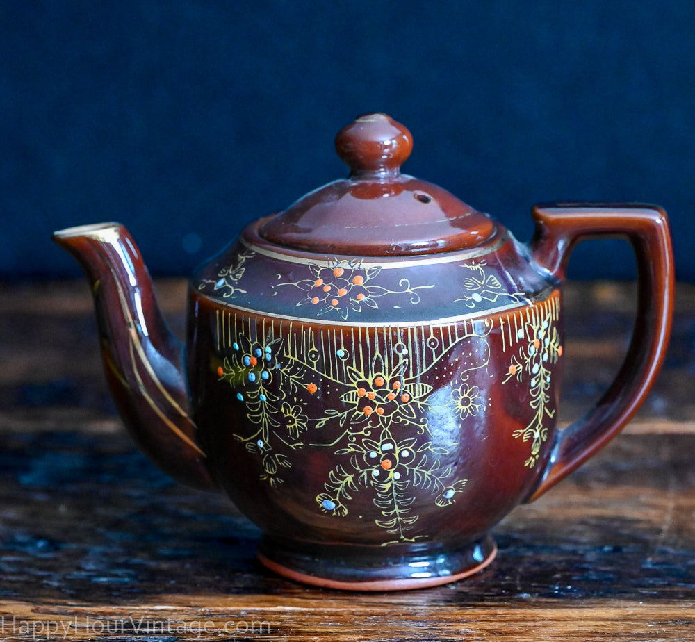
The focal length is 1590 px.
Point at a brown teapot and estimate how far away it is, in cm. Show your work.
Position in the image: (370, 368)
Opposite edges: (112, 389), (666, 339)
Apparent size = sqrt((666 - 112)^2 + (389 - 339)^2) = 556 px
Real size: about 18.8 cm
Depth = focal length * real size / apparent size = 1590 * 18.8 / 556 = 53.8 cm
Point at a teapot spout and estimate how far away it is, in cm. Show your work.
Position in the image: (138, 350)
Opposite edges: (92, 225), (192, 486)
Apparent size = sqrt((192 - 92)^2 + (486 - 225)^2) = 280 px
Real size: about 9.9 cm
Depth = focal length * real size / apparent size = 1590 * 9.9 / 280 = 56.2 cm
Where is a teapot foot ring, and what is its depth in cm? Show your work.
Position in the image: (375, 565)
Opposite edges: (258, 559), (488, 563)
Apparent size = sqrt((488 - 258)^2 + (563 - 559)^2) = 230 px
Real size: about 8.1 cm
Depth = focal length * real size / apparent size = 1590 * 8.1 / 230 = 56.0 cm
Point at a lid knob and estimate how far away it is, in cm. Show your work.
Position in the image: (374, 145)
Opposite edges: (336, 147), (412, 143)
Apparent size = sqrt((412 - 336)^2 + (147 - 143)^2) = 76 px
Real size: about 2.6 cm
Depth = focal length * real size / apparent size = 1590 * 2.6 / 76 = 54.4 cm
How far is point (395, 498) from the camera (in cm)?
52.8
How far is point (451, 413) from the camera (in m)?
0.522
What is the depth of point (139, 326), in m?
0.565
